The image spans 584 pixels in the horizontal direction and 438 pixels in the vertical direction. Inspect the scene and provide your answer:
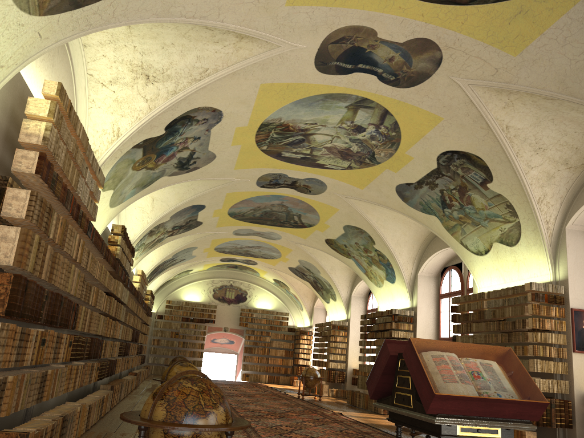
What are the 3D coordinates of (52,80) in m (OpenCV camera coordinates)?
(-3.86, -2.40, 8.15)

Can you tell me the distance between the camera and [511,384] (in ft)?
17.1

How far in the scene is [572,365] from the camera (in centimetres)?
1137

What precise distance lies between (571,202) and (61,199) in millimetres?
11092

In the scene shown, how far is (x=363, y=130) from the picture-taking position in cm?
1297

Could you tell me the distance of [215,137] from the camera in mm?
12850

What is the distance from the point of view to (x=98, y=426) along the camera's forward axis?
33.7 ft

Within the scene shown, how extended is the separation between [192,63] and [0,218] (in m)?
4.87

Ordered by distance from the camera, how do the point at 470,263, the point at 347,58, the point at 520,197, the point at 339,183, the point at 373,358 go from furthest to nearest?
the point at 373,358, the point at 339,183, the point at 470,263, the point at 520,197, the point at 347,58

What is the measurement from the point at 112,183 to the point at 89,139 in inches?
64.8

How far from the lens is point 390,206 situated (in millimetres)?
16684

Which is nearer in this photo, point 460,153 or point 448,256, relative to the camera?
point 460,153

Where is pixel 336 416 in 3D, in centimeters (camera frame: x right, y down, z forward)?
(139, 592, 1596)

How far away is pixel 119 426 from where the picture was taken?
1044 cm

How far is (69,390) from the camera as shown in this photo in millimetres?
9561

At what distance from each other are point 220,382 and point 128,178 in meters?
19.7

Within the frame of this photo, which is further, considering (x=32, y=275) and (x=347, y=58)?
(x=347, y=58)

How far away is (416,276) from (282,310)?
17835mm

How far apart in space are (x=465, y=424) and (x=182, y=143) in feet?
31.1

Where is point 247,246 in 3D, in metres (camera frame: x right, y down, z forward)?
(-2.45, 0.97, 27.99)

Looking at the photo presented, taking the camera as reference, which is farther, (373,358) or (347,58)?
(373,358)

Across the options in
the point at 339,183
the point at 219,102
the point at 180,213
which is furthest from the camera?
the point at 180,213

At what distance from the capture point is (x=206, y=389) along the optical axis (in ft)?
16.0
